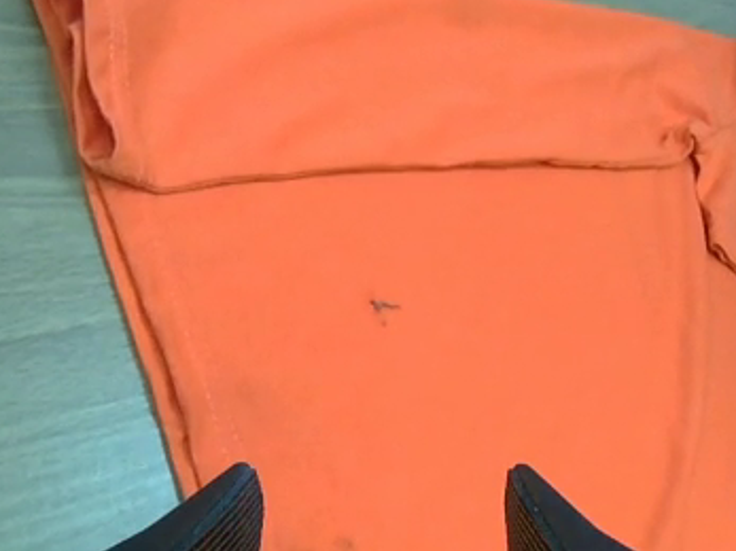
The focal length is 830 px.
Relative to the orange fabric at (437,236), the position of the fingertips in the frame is lower.
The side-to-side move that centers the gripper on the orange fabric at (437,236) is 1.7 cm right.
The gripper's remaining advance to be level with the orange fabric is 20.0 cm.
